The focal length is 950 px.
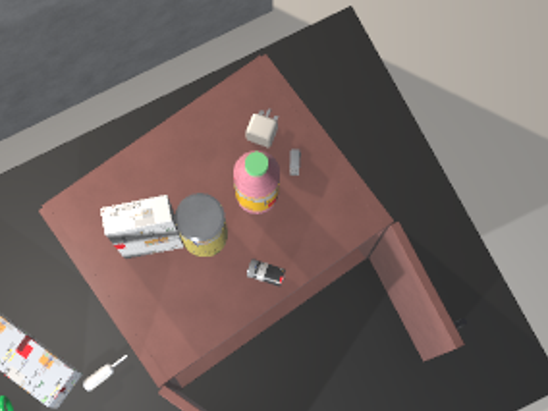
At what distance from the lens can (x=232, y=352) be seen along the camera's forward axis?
5.177 feet

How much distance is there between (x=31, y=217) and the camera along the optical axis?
64.63 inches

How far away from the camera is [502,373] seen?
159.3 cm

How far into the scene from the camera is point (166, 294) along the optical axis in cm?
134.1

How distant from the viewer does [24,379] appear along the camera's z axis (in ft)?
4.94

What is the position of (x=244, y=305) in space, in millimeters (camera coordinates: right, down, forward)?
(-43, 142, 1339)

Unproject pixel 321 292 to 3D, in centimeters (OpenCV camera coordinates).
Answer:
(7.9, 14.8, 161.9)

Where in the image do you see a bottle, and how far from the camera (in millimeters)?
[257, 182], 1243 millimeters

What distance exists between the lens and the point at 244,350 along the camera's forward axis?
159.4 centimetres

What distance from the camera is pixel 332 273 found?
1.61m

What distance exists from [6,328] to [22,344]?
3.7 cm

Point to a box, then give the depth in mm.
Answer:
(141, 226), 1178 mm

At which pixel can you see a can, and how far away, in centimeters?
(201, 224), 124.0 centimeters

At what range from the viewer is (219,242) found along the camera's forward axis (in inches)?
50.81
